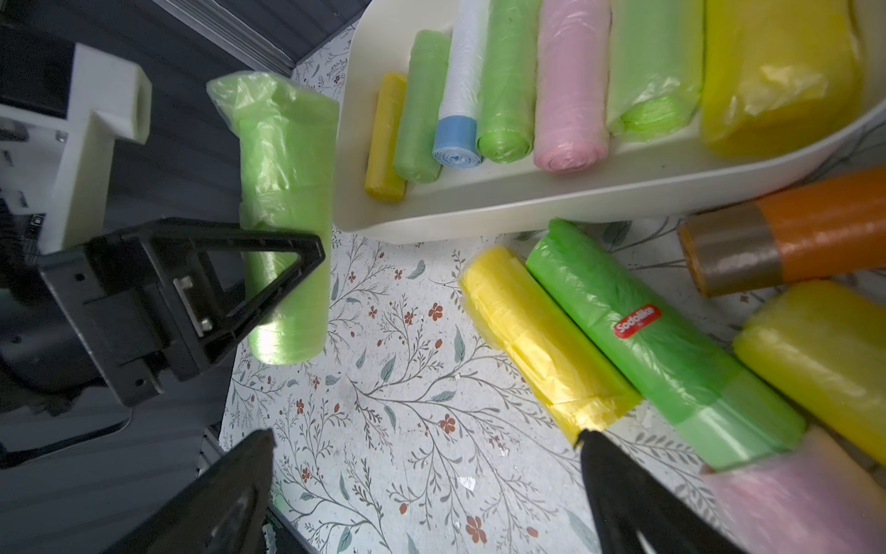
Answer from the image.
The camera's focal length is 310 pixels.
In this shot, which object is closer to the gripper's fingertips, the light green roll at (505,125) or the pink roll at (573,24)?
the light green roll
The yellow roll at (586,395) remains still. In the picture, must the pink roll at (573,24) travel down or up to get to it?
down
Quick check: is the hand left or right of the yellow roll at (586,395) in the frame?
left
